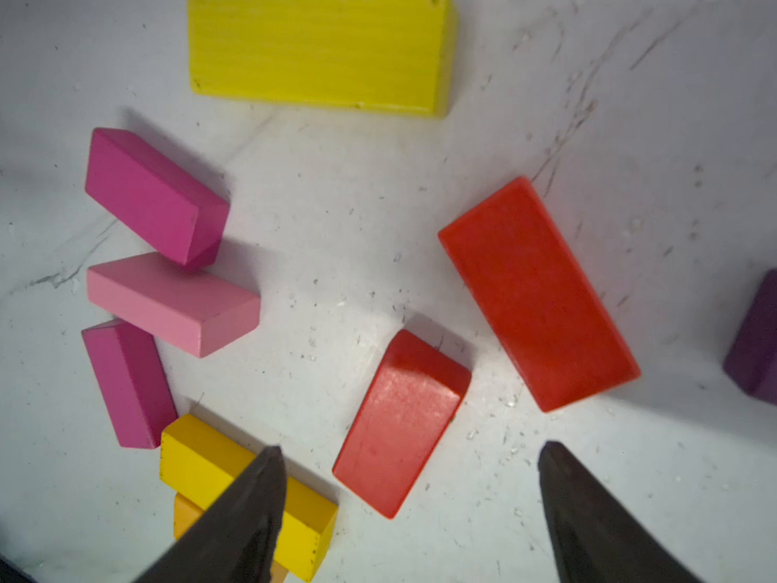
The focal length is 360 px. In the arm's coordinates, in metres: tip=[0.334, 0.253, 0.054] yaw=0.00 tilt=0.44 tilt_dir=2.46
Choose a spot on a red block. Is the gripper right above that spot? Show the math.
Red block: at (402, 423)
Where the gripper would land: (435, 415)
Error right in the image ≈ -0.012 m
Error up in the image ≈ -0.005 m
Image right, in the arm's axes = (cos(yaw), sin(yaw)) = (cos(0.00), sin(0.00)) = (1.000, 0.000)
Image up, in the arm's axes = (-sin(yaw), cos(yaw)) = (0.000, 1.000)
Move = error right × image right + error up × image up = -0.012 × (1.000, 0.000) + (-0.005) × (0.000, 1.000) = (-0.012, -0.005) m
Target = tip + move = (0.334, 0.253) + (-0.012, -0.005) = (0.322, 0.248) m
Length of the move = √((-0.012)² + (-0.005)²) = 0.013 m
Lined up (within 0.02 m)? 0.013 < 0.02, so yes
